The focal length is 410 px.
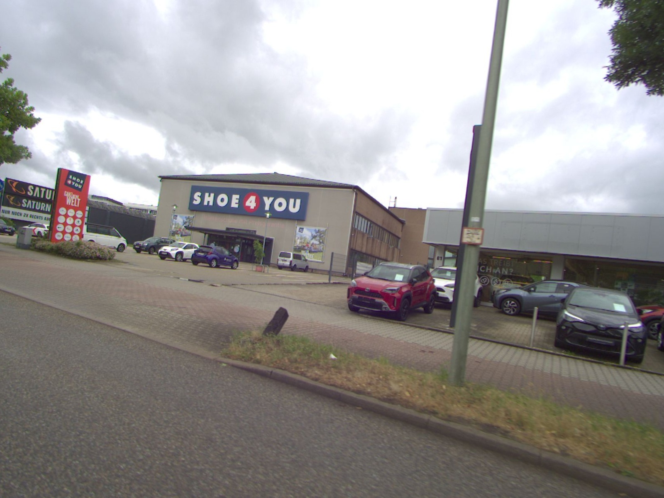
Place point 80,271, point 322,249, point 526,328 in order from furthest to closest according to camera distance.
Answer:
1. point 322,249
2. point 80,271
3. point 526,328

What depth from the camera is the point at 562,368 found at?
320 inches

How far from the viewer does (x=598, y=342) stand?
9.58 m

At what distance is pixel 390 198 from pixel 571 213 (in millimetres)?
57707

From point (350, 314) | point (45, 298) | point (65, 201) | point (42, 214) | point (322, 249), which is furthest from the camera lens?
point (42, 214)

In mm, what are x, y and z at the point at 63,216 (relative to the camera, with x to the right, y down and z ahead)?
(-14539, -1704, 21515)

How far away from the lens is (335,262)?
156 feet

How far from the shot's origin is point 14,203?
4869 centimetres

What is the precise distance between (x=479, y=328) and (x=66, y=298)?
35.5 ft

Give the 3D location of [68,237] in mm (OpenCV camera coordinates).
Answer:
(-14488, -638, 21808)

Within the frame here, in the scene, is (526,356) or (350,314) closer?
(526,356)

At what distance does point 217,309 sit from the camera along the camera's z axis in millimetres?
9689

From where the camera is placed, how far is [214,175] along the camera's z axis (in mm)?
58938

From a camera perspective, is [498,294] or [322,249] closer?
[498,294]

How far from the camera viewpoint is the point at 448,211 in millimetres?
18627

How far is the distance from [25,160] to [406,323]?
55.9 ft

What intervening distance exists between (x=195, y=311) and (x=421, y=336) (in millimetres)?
5244

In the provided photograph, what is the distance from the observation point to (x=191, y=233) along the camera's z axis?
183 ft

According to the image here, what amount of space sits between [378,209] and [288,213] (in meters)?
13.2

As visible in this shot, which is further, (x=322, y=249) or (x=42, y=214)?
(x=42, y=214)

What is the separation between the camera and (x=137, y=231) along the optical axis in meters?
66.8

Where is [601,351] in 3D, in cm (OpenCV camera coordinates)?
(610, 225, 956)

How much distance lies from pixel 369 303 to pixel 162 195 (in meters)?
54.2
